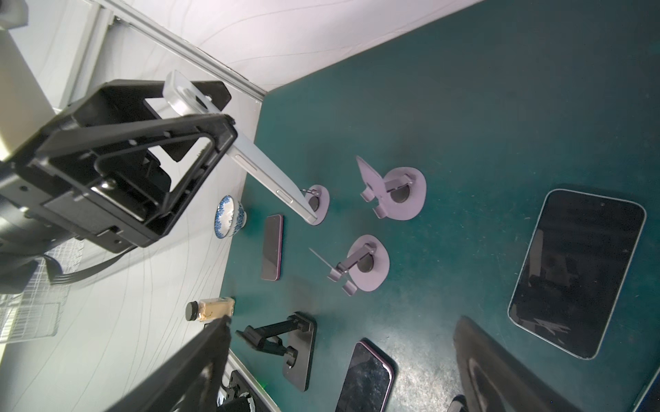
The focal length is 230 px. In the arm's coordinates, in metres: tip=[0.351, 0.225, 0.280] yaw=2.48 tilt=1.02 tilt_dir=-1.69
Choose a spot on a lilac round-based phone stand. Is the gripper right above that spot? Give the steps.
Lilac round-based phone stand: pixel (367, 281)
Where the gripper would land: (478, 305)
Error right in the image ≈ -0.158 m
Error up in the image ≈ 0.030 m
Image right, in the arm's axes = (cos(yaw), sin(yaw)) = (cos(2.48), sin(2.48)) = (-0.789, 0.614)
Image up, in the arm's axes = (-sin(yaw), cos(yaw)) = (-0.614, -0.789)
Move = error right × image right + error up × image up = -0.158 × (-0.789, 0.614) + 0.030 × (-0.614, -0.789) = (0.106, -0.121) m
Goal = tip + move = (0.351, 0.225) + (0.106, -0.121) = (0.457, 0.104) m
Distance to move = √(0.106² + (-0.121)²) = 0.161 m
Lined up (within 0.02 m)? 0.161 ≥ 0.02, so no
